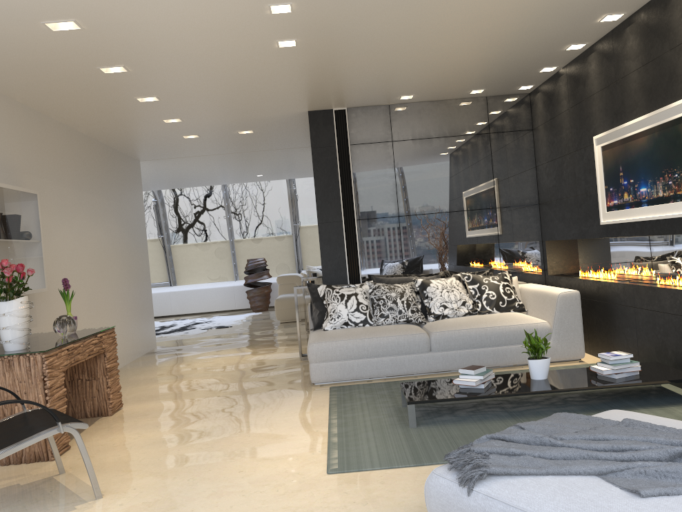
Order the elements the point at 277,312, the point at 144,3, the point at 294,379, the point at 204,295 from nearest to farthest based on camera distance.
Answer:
1. the point at 144,3
2. the point at 294,379
3. the point at 277,312
4. the point at 204,295

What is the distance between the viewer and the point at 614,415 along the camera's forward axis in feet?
8.71

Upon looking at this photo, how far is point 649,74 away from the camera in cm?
463

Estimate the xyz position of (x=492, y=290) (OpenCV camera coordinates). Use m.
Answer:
(1.61, 0.37, 6.49)

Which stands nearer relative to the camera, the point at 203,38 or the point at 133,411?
the point at 203,38

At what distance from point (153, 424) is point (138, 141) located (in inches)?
170

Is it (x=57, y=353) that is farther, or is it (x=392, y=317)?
(x=392, y=317)

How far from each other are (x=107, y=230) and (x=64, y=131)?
1.49 m

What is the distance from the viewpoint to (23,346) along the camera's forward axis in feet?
14.2

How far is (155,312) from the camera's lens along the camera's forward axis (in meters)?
14.6

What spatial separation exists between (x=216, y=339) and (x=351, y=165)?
4149 millimetres

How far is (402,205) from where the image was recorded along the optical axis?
23.4 feet

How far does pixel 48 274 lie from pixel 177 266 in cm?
906

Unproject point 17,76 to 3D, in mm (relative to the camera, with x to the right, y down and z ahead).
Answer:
(-2648, -1465, 4990)

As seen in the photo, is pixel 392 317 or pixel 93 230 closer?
pixel 392 317

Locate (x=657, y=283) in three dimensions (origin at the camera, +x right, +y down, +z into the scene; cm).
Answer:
(260, 22, 504)

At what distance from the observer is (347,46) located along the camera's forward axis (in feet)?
16.3

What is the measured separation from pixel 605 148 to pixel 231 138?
484 cm

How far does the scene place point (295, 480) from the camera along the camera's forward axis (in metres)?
3.42

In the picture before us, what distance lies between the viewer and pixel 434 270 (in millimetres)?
7160

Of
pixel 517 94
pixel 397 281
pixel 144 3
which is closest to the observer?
pixel 144 3

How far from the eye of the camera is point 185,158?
31.4 feet

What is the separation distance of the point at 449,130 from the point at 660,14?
2927mm
